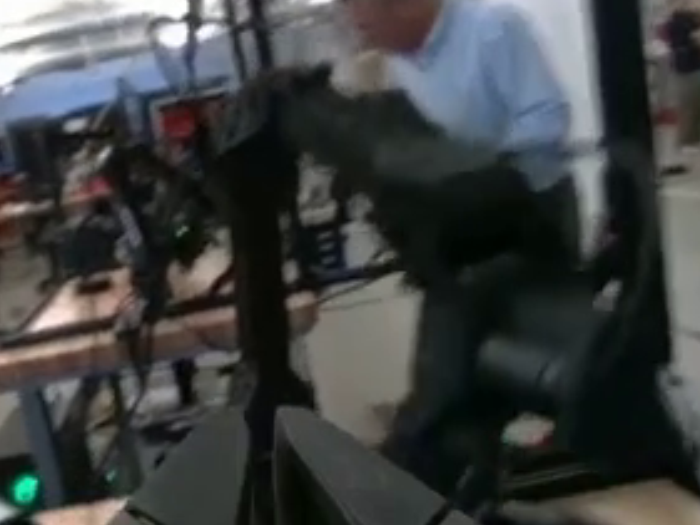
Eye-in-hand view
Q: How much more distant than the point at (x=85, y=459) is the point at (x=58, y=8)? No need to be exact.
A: Around 2.9 meters, I think.
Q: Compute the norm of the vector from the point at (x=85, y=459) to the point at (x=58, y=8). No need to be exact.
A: Close to 3.8 meters.
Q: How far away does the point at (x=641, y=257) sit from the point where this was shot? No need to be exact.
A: Its depth is about 0.8 meters.
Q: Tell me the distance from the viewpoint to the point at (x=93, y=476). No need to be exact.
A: I'd say 2.2 meters.
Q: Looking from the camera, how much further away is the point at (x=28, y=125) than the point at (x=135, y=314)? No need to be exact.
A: By about 3.3 meters.
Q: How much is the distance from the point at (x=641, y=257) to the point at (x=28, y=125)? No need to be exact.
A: Roughly 5.1 meters in a straight line.
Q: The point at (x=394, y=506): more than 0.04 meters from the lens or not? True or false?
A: true
